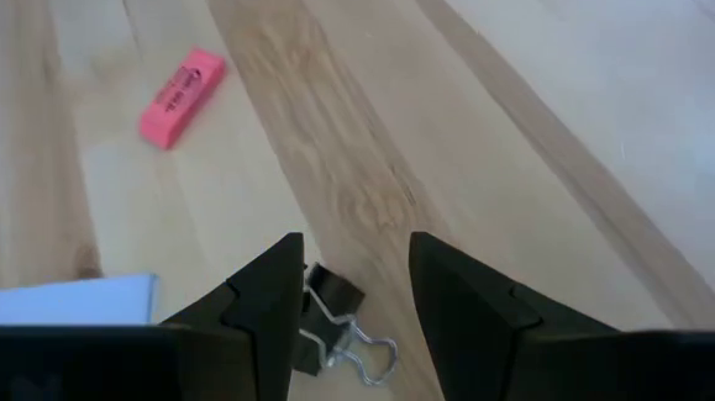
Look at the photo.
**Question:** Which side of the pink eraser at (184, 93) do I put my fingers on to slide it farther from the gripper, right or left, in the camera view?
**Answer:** right

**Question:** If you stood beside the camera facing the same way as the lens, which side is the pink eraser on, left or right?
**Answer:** left

